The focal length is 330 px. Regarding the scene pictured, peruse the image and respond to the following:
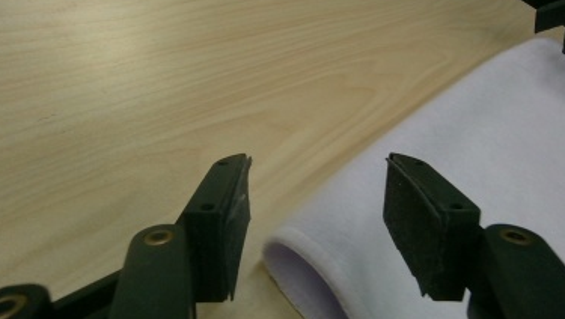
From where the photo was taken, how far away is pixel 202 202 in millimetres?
76

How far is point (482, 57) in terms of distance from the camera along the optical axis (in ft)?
1.047

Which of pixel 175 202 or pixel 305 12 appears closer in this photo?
pixel 175 202

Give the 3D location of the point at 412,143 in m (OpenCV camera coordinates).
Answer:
(0.079, -0.010, 0.199)

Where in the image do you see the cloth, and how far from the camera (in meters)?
(494,151), 0.226 meters

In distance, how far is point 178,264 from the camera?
60mm

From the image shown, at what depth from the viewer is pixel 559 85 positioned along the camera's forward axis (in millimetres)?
316

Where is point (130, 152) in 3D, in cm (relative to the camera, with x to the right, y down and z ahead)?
(-7.0, -0.3, 15.0)

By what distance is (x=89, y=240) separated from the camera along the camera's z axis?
124 millimetres

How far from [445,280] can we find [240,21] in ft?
0.723

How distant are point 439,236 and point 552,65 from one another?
0.369 meters

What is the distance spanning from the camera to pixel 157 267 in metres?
0.060

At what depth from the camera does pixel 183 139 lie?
162 mm

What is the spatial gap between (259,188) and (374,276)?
6.5cm

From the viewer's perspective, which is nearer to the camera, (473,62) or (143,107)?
(143,107)

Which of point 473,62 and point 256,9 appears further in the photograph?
point 473,62

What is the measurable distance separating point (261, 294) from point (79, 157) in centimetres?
9.7

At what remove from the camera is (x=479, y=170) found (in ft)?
0.686
